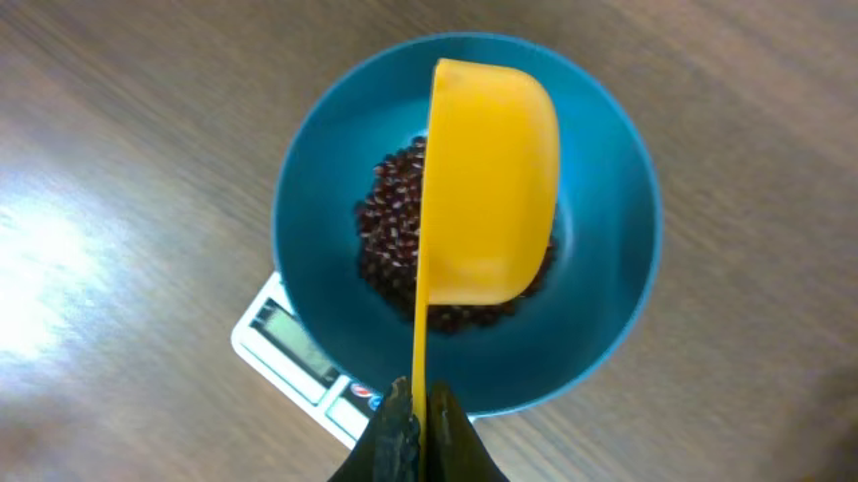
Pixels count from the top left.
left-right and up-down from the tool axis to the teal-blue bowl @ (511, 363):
right 43 millimeters and down 76 millimeters
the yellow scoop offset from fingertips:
right 16 millimeters, up 48 millimeters and forward 30 millimeters
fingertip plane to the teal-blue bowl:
101 millimeters
